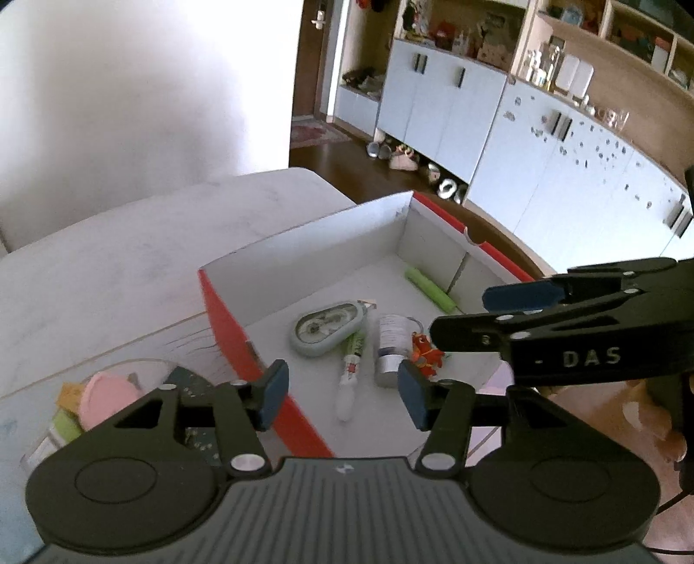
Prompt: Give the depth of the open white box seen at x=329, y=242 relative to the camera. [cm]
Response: 35.6 centimeters

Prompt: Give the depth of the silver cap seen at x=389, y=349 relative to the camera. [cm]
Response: 31.7 centimeters

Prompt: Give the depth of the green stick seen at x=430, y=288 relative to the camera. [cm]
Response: 40.6 centimeters

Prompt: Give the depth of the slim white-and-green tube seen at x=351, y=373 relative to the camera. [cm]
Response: 31.2 centimeters

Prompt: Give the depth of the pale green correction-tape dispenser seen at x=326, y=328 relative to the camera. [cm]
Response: 33.4 centimeters

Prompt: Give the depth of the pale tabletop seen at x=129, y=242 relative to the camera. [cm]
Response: 40.2 centimeters

